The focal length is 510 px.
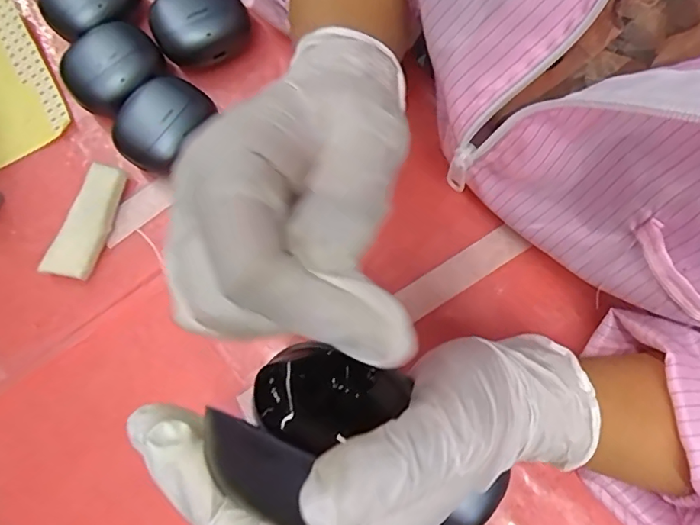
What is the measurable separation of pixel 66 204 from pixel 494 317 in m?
0.266

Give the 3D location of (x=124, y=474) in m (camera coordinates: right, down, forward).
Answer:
(-0.118, 0.112, 0.278)

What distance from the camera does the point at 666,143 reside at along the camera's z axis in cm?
18.0

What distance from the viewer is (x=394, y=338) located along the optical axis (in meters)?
0.145

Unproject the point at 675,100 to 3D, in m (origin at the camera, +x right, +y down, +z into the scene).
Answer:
(0.090, -0.045, 0.133)

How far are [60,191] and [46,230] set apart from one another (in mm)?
25

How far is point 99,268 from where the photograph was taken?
306 mm

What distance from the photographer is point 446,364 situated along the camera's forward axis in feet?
0.533

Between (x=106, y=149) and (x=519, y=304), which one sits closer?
(x=519, y=304)

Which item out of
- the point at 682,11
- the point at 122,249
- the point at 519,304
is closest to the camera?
the point at 682,11

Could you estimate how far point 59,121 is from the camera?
332 millimetres

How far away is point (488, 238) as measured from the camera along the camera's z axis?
11.45 inches

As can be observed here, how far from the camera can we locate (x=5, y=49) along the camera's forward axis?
34.7 cm

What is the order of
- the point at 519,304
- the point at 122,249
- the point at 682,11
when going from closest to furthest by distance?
the point at 682,11 < the point at 519,304 < the point at 122,249

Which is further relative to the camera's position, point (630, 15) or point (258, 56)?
point (258, 56)

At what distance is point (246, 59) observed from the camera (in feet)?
1.093

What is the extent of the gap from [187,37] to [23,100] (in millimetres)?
118

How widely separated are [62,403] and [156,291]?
7.6 cm

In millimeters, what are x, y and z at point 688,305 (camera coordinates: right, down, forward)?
(123, 16, 174)

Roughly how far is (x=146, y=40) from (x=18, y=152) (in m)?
0.105

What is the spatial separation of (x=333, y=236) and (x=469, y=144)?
0.391ft

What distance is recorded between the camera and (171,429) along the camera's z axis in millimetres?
163

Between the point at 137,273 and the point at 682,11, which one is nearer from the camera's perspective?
the point at 682,11
